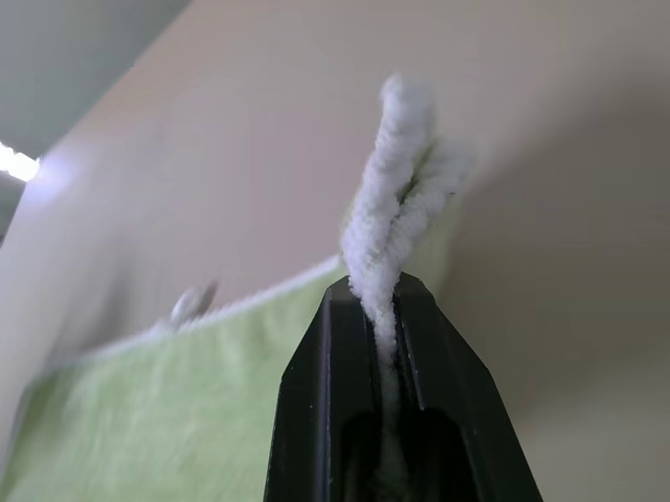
Q: Camera distance of the point at (448, 187)? Roughly is fine.
A: 8 cm
Q: What's the depth of the point at (144, 291) in this frame? Roughly is fine.
A: 33 cm
Q: Range to the point at (82, 339)? Roughly is fine.
A: 38 cm
Q: Calculate the distance from the point at (34, 474) to the point at (144, 291). Roughly is fine.
A: 18 cm
Q: Does the camera see the point at (351, 257) at a greater distance than the point at (34, 474)?
A: Nope
Q: closer one? the point at (164, 321) / the point at (82, 300)
A: The point at (164, 321)
Q: Judging from the image, how far is the point at (351, 257) from the point at (82, 339)? Roughly is fine.
A: 39 cm
